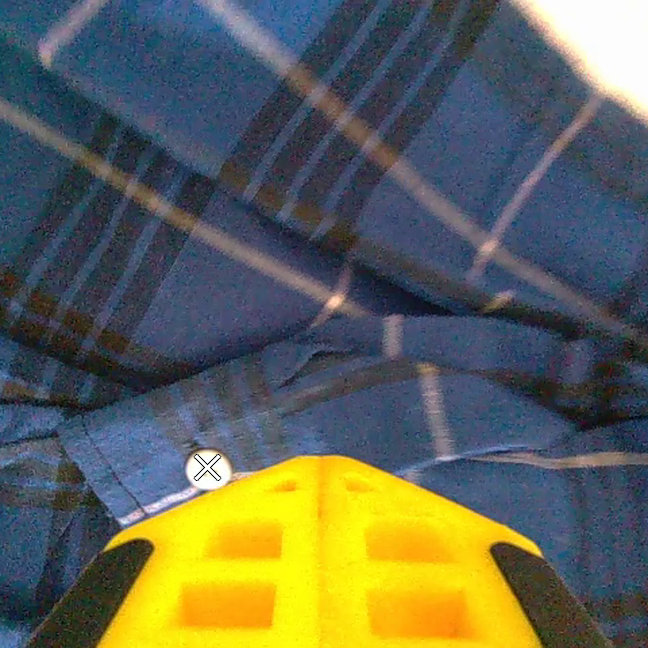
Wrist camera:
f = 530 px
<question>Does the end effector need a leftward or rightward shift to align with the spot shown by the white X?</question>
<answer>left</answer>
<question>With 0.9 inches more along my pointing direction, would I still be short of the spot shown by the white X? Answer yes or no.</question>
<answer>yes</answer>
